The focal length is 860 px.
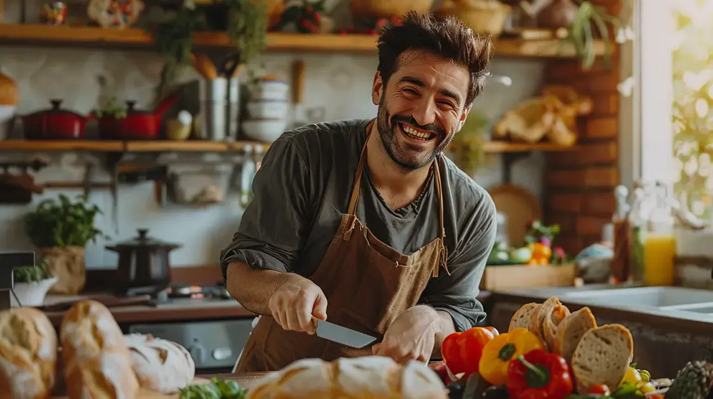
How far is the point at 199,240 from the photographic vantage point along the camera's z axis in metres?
4.03

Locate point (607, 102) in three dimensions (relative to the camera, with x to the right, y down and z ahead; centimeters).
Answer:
(121, -47, 414)

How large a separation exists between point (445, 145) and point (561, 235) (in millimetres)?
2537

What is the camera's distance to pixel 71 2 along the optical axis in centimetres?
380

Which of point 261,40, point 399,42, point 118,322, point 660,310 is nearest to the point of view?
point 399,42

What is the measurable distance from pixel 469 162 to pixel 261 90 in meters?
1.06

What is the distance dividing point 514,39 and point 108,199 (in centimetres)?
204

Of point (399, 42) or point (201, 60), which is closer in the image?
point (399, 42)

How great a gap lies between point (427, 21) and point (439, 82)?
17 cm

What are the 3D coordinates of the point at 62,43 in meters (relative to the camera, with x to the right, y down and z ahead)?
(-1.29, -0.69, 3.76)

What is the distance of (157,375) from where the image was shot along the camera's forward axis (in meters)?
1.29

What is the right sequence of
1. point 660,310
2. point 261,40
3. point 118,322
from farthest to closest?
point 261,40 → point 118,322 → point 660,310

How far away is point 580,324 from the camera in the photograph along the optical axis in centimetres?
143

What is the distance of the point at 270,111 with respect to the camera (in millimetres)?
3838

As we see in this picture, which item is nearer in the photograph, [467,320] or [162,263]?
[467,320]

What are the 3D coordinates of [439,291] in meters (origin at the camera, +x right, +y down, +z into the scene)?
(0.22, 0.24, 2.25)

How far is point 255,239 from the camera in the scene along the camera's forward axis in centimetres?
204

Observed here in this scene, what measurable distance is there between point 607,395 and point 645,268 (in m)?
2.34

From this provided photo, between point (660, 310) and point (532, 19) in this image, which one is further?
point (532, 19)

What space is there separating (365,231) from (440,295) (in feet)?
0.88

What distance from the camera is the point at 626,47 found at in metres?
4.02

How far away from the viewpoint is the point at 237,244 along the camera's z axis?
203 centimetres

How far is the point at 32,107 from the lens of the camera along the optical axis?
3.80 metres
